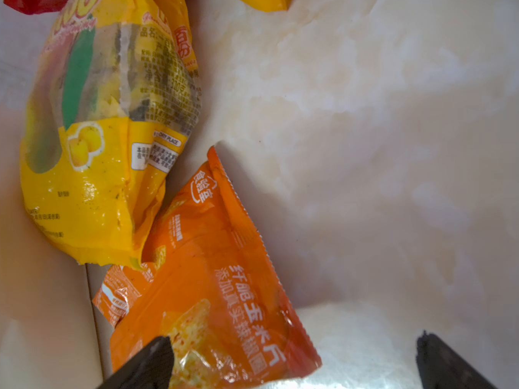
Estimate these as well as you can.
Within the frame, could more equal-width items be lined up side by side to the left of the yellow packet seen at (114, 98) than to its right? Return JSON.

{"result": "no"}

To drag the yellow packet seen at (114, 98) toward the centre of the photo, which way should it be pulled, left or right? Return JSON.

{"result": "right"}

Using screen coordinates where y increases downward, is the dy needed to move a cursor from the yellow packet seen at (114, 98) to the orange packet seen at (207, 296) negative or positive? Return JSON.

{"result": "positive"}

